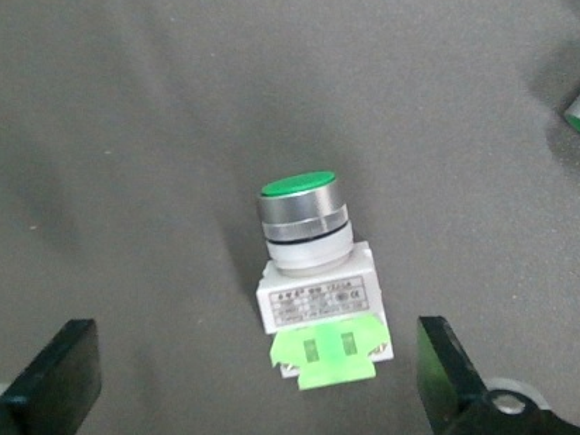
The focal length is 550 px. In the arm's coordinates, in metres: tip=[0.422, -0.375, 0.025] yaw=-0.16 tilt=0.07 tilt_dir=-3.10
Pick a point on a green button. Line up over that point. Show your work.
Green button: at (314, 270)
Spot straight below the gripper: (261, 350)
Error right in the image ~ 0.016 m
Error up in the image ~ 0.024 m
Image right, in the arm's axes = (cos(yaw), sin(yaw)) = (cos(-0.16), sin(-0.16)) = (0.987, -0.159)
Image up, in the arm's axes = (-sin(yaw), cos(yaw)) = (0.159, 0.987)
Move = error right * image right + error up * image up = 0.016 * (0.987, -0.159) + 0.024 * (0.159, 0.987) = (0.020, 0.021) m
Goal = tip + move = (0.422, -0.375) + (0.020, 0.021) = (0.442, -0.354) m
Length of the move = sqrt(0.020**2 + 0.021**2) = 0.029 m
Already lined up (within 0.02 m)? 0.029 >= 0.02, so no
